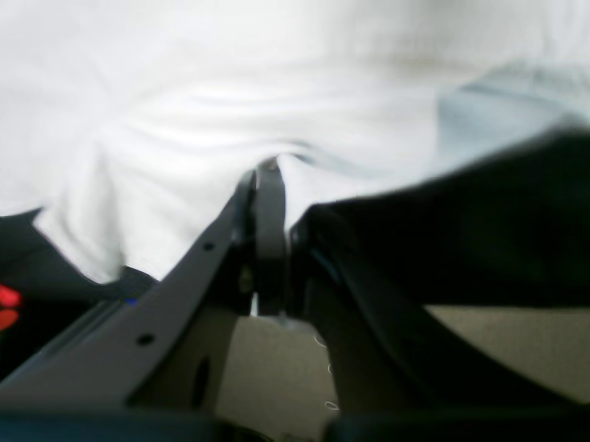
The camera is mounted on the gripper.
Q1. hey which is further back, pixel (436, 191) or pixel (246, 201)
Answer in JSON.
A1. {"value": "pixel (436, 191)"}

Q2. I'd like to know the distance between pixel (436, 191) and pixel (246, 201). I need it in m. Answer in JSON.
A2. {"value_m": 0.067}

Q3. From the camera, how far is pixel (367, 72)? I need it in m. Answer in JSON.
A3. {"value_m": 0.104}

Q4. Check: pixel (583, 46) nearer than 0.2 meters to camera? Answer in JSON.
A4. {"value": true}

Q5. ok so pixel (576, 134) and pixel (52, 27), which one is further away from the camera in this shot
Answer in JSON.
A5. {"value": "pixel (52, 27)"}

Q6. How far into the scene is pixel (377, 72), counting from the camera? I need it in m. Answer in JSON.
A6. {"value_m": 0.104}

